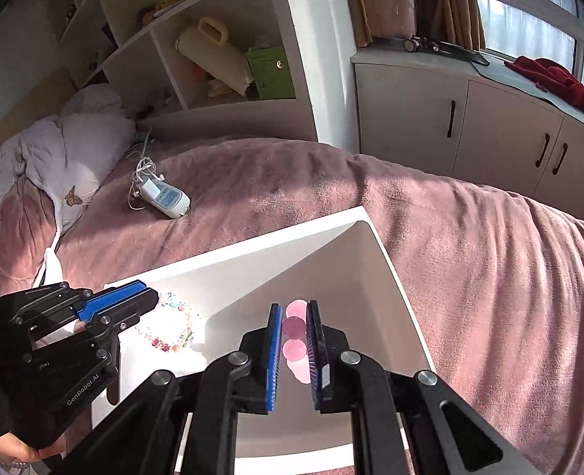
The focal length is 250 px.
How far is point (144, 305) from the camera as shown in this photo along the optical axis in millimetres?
152

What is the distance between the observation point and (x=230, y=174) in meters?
0.442

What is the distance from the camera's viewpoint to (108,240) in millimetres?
444

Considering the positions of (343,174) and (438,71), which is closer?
(343,174)

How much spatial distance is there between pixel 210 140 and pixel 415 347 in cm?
58.8

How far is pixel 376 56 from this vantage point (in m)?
0.597

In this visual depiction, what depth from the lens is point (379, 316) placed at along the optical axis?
8.85 inches

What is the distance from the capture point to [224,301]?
261 millimetres

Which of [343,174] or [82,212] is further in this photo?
[82,212]

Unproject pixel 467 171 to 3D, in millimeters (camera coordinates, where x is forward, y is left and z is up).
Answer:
(695, -610, 237)

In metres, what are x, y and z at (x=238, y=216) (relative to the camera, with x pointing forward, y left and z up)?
(0.373, 0.080, 0.032)

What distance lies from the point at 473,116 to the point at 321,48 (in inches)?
19.69

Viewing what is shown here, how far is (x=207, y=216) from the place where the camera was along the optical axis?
391 mm

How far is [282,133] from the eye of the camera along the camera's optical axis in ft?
1.775

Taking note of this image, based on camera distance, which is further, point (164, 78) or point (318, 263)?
point (164, 78)

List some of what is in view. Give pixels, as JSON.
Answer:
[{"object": "charm bracelet", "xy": [169, 329]}]

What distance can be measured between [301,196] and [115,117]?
29.18 inches

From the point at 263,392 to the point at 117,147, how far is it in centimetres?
87.6
